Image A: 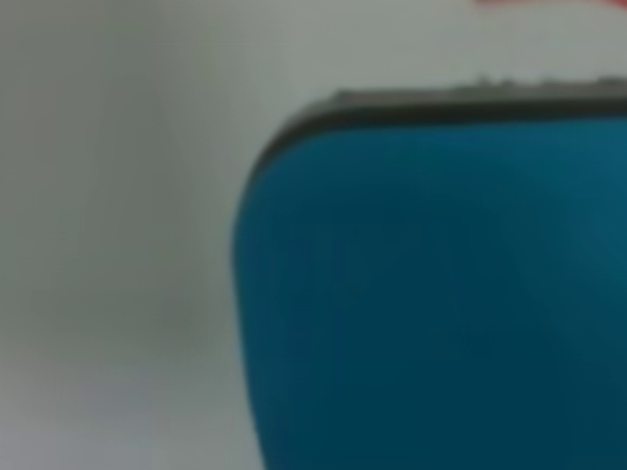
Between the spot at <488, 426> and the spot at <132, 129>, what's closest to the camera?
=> spot at <488, 426>
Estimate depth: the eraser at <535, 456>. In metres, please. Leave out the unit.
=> 0.106
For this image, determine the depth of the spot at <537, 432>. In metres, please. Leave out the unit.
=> 0.105
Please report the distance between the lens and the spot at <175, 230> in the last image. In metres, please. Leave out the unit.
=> 0.170
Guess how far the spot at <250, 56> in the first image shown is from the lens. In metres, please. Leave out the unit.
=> 0.165
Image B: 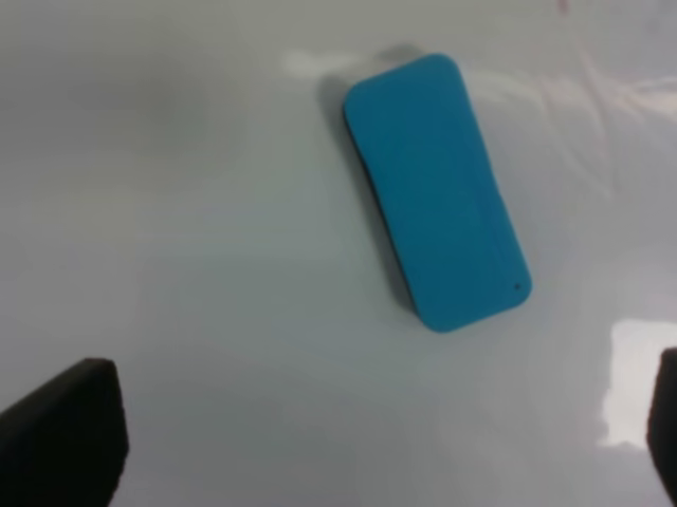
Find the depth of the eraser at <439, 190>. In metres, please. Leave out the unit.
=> 0.255
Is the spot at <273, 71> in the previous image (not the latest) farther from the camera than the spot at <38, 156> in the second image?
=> no
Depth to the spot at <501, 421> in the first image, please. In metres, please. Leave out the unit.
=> 0.105
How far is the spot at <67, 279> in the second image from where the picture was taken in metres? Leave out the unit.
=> 0.273
